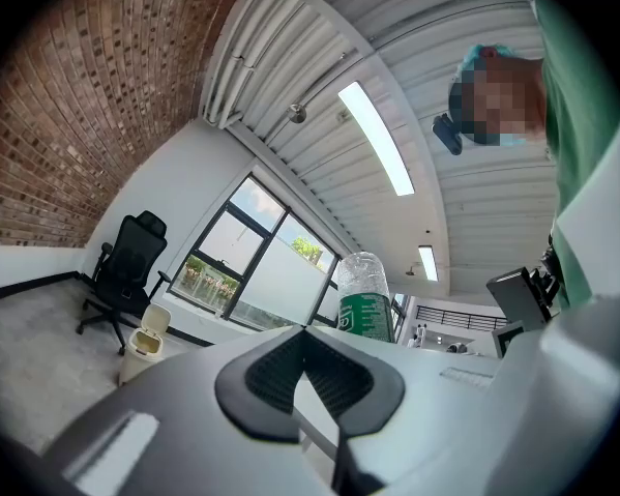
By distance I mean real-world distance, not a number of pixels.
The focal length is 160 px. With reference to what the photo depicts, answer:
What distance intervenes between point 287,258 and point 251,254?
26.94 inches

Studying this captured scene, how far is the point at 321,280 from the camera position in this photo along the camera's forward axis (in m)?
3.369

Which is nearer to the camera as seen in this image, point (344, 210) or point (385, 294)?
point (385, 294)

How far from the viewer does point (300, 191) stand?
2500 millimetres

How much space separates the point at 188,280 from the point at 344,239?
2839mm

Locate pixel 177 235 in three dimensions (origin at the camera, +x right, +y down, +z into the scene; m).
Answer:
(-1.521, -0.153, 1.464)

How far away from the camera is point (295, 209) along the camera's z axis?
2.806 metres

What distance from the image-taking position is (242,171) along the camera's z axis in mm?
1993

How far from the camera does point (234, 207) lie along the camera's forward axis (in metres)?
2.170

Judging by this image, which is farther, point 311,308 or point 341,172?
point 311,308

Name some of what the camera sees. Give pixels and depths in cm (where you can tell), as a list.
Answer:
- bottle (364, 295): 16.6 cm
- bin (144, 342)

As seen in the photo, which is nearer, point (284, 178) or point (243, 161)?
point (243, 161)

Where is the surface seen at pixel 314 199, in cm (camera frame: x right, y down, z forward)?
(7.6, -85.3, 268.2)

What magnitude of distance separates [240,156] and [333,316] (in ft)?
12.330

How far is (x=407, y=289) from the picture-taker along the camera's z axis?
159.72 inches

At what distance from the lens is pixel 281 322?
8.809 ft

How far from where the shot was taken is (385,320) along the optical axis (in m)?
0.147

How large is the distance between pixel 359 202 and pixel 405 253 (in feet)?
5.186
